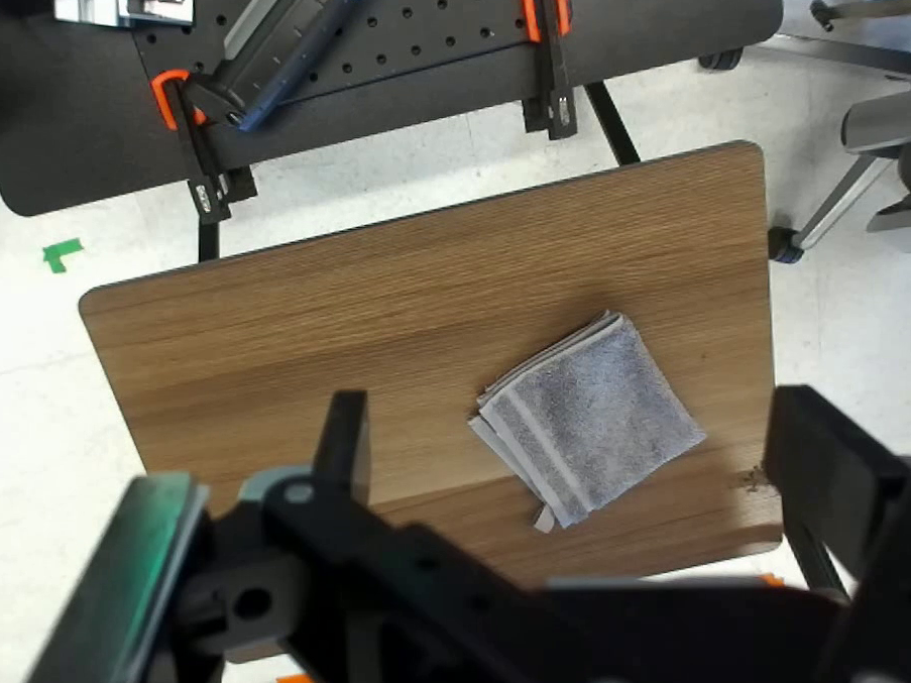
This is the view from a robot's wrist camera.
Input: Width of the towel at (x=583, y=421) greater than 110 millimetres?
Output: Yes.
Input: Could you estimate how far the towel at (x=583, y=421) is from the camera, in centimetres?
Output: I'd estimate 74.4 centimetres.
